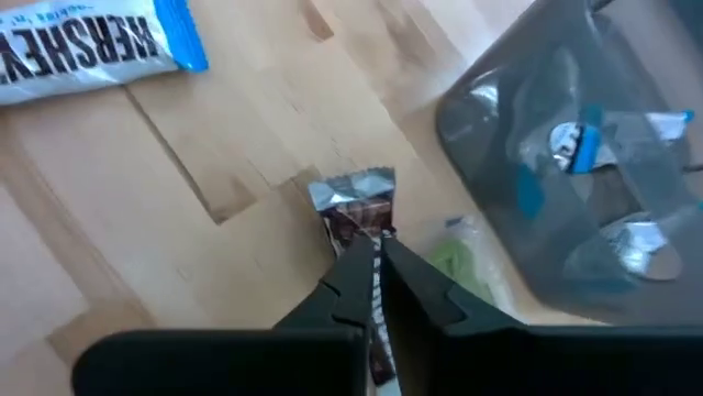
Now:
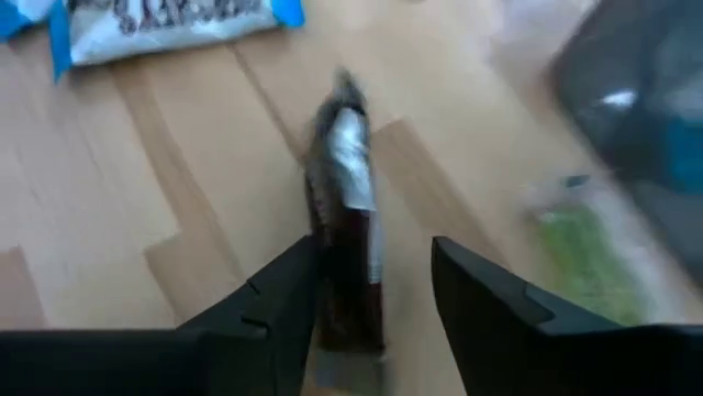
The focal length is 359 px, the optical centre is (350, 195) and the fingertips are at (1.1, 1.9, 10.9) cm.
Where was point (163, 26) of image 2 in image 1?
[35, 76]
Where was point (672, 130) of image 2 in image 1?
[520, 177]
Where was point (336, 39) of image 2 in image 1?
[241, 81]
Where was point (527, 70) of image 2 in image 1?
[419, 112]
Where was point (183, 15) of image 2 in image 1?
[62, 61]
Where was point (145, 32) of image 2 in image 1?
[12, 83]
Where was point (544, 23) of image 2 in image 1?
[431, 66]
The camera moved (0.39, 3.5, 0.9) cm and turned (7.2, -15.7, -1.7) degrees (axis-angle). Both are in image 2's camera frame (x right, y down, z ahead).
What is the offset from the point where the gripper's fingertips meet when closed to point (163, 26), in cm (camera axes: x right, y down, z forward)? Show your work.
Same point in image 1: (35, 76)
Lens distortion: small
With the camera's turn undone = (35, 76) rotated by (-7.2, 15.7, 1.7) degrees = (187, 133)
Disparity in y = 133 − 26 = 107 px
Pixels from centre = 133 − 195 = -62 px
Depth = (focal length × move down − pixels from centre × move ahead) ÷ disparity = (359 × 3.5 − (-62) × 0.9) ÷ 107 = (1256.5 − (-55.8)) ÷ 107 = 1312.3 ÷ 107 = 12.3 cm
Right of the camera = (x − centre x) × depth ÷ focal length = (163 − 350) × 12.3 ÷ 359 = -6.4 cm
Down from the camera = (y − centre y) × depth ÷ focal length = (26 − 195) × 12.3 ÷ 359 = -5.8 cm
From the fingertips = (right, down, depth) − fingertips = (-6.4, -5.8, 12.3) − (1.1, 1.9, 10.9) = (-7.5, -7.7, 1.4) cm
If I closed now, would that point be between the fingertips? no
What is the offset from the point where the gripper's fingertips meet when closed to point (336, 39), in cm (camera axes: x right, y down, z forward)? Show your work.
Same point in image 1: (241, 81)
Lens distortion: small
With the camera's turn undone = (241, 81) rotated by (-7.2, 15.7, 1.7) degrees = (347, 131)
Disparity in y = 131 − 39 = 92 px
Pixels from centre = 131 − 195 = -64 px
Depth = (focal length × move down − pixels from centre × move ahead) ÷ disparity = (359 × 3.5 − (-64) × 0.9) ÷ 92 = (1256.5 − (-57.6)) ÷ 92 = 1314.1 ÷ 92 = 14.3 cm
Right of the camera = (x − centre x) × depth ÷ focal length = (336 − 350) × 14.3 ÷ 359 = -0.6 cm
Down from the camera = (y − centre y) × depth ÷ focal length = (39 − 195) × 14.3 ÷ 359 = -6.2 cm
From the fingertips = (right, down, depth) − fingertips = (-0.6, -6.2, 14.3) − (1.1, 1.9, 10.9) = (-1.7, -8.1, 3.4) cm
If I closed now, would that point be between the fingertips? no
